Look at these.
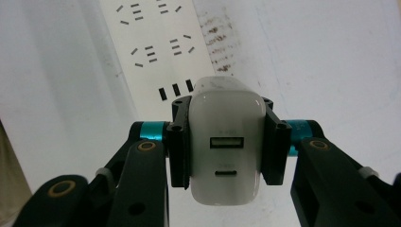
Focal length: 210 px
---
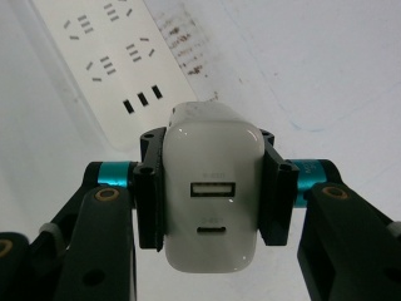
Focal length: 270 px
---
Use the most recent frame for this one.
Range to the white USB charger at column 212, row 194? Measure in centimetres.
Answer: 8.9
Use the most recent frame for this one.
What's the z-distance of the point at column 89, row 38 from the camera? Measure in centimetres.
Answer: 22.9
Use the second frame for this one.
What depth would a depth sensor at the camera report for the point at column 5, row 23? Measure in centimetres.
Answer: 24.3
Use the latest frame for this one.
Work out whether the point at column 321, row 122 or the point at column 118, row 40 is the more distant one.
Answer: point at column 321, row 122
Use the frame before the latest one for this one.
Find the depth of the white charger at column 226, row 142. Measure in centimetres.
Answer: 8.8
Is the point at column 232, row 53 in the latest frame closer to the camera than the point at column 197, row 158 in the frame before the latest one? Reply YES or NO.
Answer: NO
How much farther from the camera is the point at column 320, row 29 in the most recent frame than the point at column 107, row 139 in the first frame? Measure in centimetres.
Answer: 7.9
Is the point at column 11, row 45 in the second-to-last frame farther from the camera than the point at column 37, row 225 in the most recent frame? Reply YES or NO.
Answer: NO
